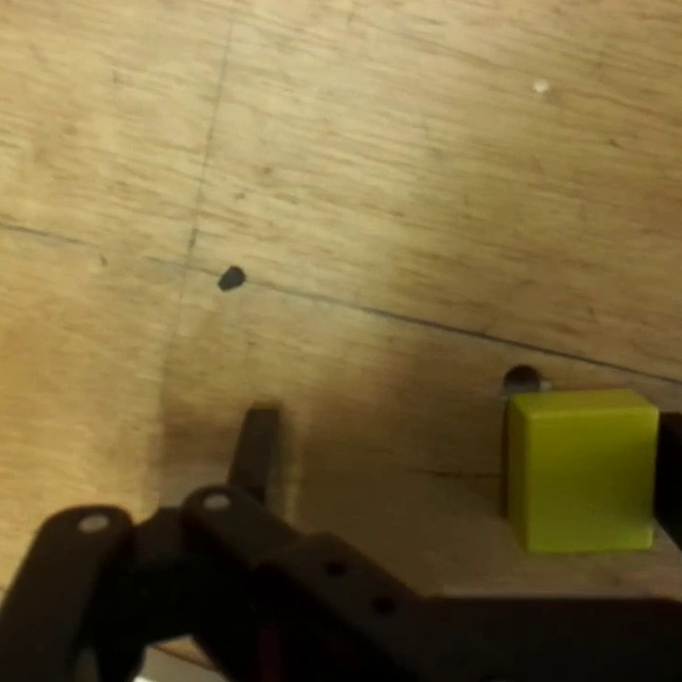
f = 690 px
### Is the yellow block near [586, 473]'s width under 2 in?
yes

